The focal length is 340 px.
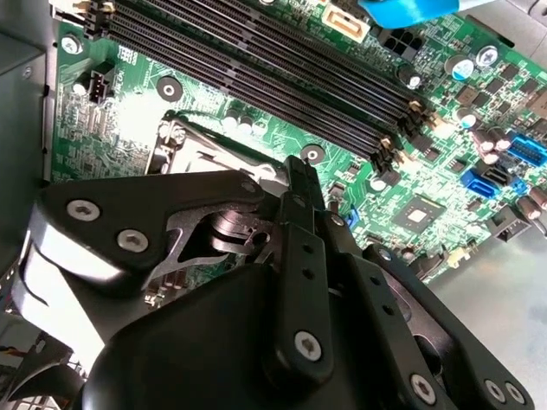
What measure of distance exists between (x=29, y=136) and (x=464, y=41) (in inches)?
8.16

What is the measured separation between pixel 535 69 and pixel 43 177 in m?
0.261

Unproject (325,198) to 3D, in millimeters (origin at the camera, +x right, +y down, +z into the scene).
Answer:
(29, -4, 191)

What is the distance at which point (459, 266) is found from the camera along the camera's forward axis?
0.715 feet

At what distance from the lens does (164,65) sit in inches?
5.87

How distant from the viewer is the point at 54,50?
6.15 inches

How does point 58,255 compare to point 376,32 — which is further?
point 376,32

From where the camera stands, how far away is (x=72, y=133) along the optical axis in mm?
174

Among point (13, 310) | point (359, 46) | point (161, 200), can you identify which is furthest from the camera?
point (13, 310)

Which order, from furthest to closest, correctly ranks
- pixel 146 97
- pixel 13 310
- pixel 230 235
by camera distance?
pixel 13 310 > pixel 146 97 > pixel 230 235

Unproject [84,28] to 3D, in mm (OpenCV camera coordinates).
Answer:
(-71, -67, 127)

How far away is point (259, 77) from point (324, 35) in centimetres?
3.1

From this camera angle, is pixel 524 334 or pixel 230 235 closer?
pixel 230 235

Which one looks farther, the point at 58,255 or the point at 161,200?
the point at 161,200

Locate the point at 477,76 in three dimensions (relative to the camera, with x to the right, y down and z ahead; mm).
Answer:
(87, -55, 144)

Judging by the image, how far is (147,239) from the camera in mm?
75

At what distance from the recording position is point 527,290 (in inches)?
7.88

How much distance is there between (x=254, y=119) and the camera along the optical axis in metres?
0.163

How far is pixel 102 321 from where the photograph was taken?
6.4 centimetres

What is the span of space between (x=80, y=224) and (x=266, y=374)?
47 millimetres

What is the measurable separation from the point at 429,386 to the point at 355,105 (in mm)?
114

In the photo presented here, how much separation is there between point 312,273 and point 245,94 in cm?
9.4

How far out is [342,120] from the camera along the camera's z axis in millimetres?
155
